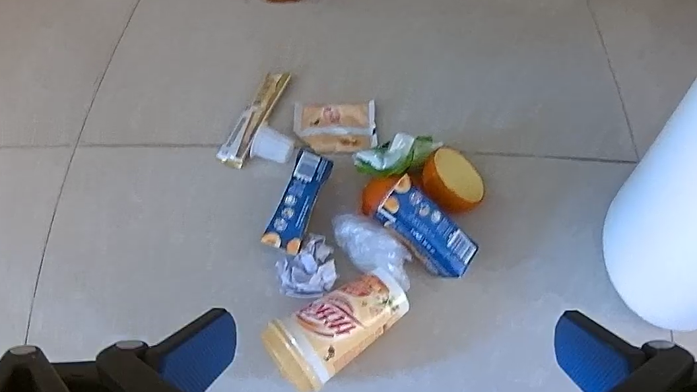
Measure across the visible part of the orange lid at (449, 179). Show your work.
True span ≈ 7.4 cm
Opposite edges: (427, 158), (478, 205)
Apparent span = √((478 − 427)² + (205 − 158)²) = 69 px
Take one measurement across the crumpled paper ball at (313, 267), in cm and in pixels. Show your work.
True span ≈ 6.7 cm
Opposite edges: (282, 292), (333, 252)
Apparent span = √((333 − 282)² + (292 − 252)²) = 65 px
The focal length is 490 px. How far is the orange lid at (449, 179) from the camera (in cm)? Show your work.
Depth = focal length × true span / apparent span = 490 × 7.4 / 69 = 52.6 cm
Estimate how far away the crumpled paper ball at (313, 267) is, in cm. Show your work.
Depth = focal length × true span / apparent span = 490 × 6.7 / 65 = 50.5 cm
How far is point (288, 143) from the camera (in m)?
0.54
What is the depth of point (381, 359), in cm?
46.8
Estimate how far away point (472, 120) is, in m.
0.59
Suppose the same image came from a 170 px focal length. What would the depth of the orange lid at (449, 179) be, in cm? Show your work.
Depth = focal length × true span / apparent span = 170 × 7.4 / 69 = 18.2 cm
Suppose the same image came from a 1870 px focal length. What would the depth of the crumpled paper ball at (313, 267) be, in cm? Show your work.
Depth = focal length × true span / apparent span = 1870 × 6.7 / 65 = 192.8 cm
